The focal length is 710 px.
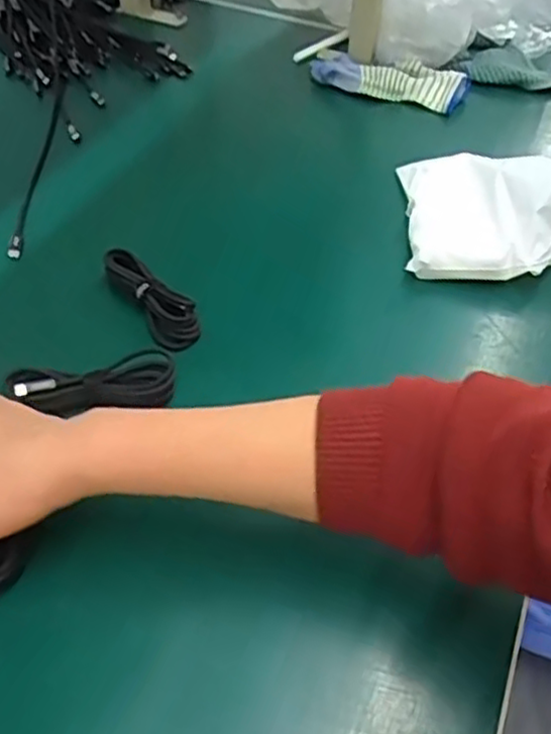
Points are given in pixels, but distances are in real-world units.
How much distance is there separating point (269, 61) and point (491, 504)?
0.785 m

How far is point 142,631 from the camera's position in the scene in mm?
401

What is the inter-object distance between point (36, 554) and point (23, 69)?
25.82 inches

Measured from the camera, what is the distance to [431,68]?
0.884 m

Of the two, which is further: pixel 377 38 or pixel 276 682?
pixel 377 38

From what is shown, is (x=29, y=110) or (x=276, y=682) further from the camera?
(x=29, y=110)

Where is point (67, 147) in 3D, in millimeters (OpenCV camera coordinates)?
(-213, -226, 761)

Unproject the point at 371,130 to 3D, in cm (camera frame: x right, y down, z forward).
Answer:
(12.0, -29.0, 86.7)

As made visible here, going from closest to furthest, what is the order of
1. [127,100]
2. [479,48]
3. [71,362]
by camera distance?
[71,362] < [127,100] < [479,48]

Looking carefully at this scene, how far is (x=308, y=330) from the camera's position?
804 mm

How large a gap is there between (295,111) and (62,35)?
29.6cm

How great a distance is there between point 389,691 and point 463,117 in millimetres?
697

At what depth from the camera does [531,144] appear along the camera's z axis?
0.836m

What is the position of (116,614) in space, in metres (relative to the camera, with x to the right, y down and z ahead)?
(-0.089, 0.140, 0.408)

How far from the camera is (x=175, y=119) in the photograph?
87.2 cm

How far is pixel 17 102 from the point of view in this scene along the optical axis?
2.717ft

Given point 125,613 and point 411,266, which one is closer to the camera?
point 125,613

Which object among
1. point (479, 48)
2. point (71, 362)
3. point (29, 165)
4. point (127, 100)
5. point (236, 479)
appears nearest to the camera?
point (236, 479)

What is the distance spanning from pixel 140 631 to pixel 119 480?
8.9cm

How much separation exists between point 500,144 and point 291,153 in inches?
10.32

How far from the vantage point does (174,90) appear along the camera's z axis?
87.6 centimetres

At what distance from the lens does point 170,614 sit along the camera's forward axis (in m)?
0.407

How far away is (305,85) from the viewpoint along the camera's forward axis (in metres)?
0.895
